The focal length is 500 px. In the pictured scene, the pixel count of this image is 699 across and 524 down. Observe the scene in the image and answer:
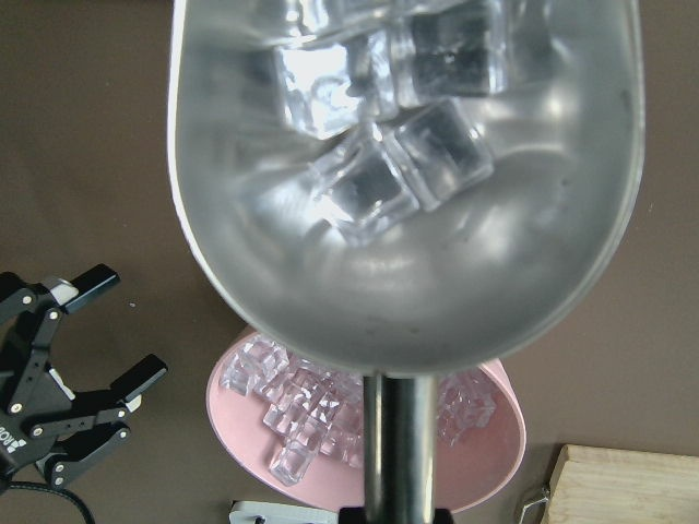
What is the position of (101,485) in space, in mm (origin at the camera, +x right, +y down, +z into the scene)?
(-306, 276, 616)

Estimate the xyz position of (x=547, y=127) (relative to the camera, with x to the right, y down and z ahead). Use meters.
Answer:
(0.054, -0.037, 0.139)

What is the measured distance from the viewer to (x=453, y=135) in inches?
5.34

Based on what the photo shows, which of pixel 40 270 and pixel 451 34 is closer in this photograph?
pixel 451 34

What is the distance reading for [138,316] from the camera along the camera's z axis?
0.428m

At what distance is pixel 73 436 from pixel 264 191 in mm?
309

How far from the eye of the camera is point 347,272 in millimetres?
133

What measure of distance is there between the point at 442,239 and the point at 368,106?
41 mm

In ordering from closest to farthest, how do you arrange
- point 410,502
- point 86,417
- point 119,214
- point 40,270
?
point 410,502 → point 86,417 → point 119,214 → point 40,270

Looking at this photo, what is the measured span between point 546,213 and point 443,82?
0.045 m

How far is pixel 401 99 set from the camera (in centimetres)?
13.7

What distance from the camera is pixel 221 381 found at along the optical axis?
1.050 feet

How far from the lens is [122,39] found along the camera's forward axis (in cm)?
29.2

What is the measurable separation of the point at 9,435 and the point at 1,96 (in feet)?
0.698

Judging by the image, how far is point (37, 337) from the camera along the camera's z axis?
0.923 ft

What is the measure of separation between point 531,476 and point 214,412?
1.016ft

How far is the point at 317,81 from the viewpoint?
135 millimetres

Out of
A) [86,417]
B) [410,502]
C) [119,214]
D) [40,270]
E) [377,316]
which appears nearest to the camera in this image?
[410,502]

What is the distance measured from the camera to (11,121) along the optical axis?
13.23 inches

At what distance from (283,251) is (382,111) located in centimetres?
4.7

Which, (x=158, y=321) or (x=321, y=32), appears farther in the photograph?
(x=158, y=321)

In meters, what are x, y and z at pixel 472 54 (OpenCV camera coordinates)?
(0.032, -0.055, 0.135)
